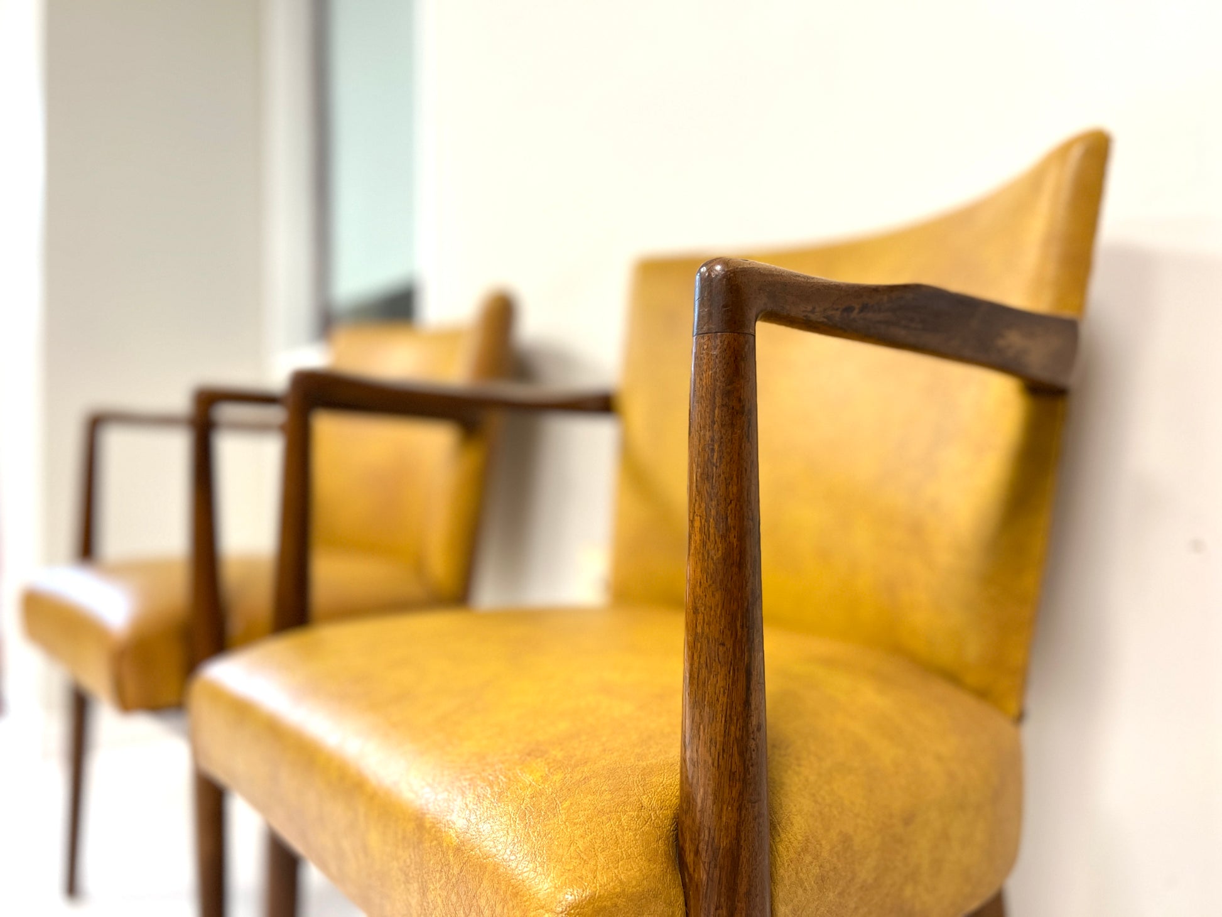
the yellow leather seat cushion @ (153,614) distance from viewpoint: 1.39 meters
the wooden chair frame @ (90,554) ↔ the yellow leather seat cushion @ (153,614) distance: 0.55 meters
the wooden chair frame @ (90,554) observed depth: 1.87 meters
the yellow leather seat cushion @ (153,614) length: 0.45 meters
